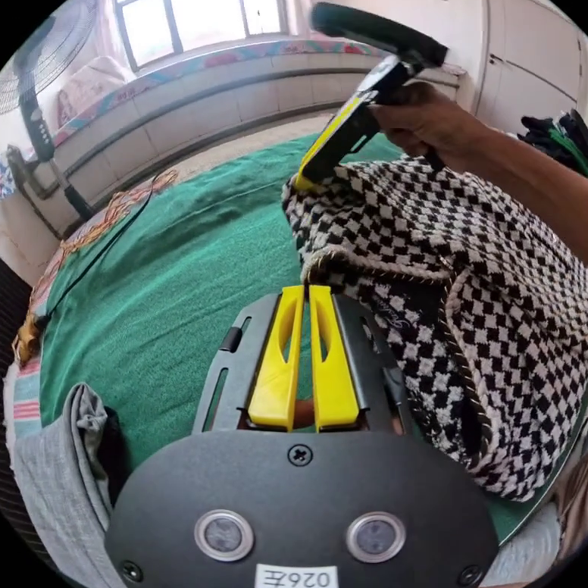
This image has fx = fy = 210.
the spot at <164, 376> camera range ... 9.4 inches
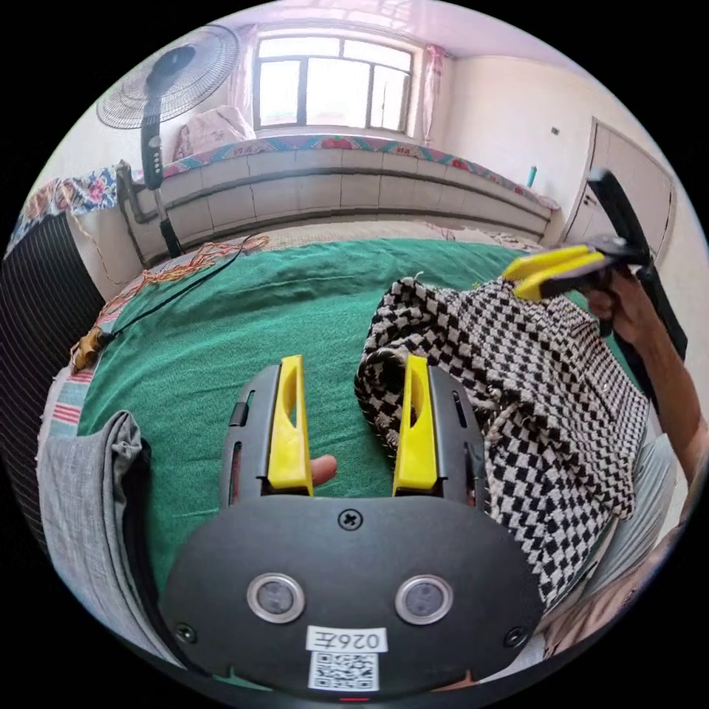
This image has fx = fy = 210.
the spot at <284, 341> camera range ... 12.8 inches
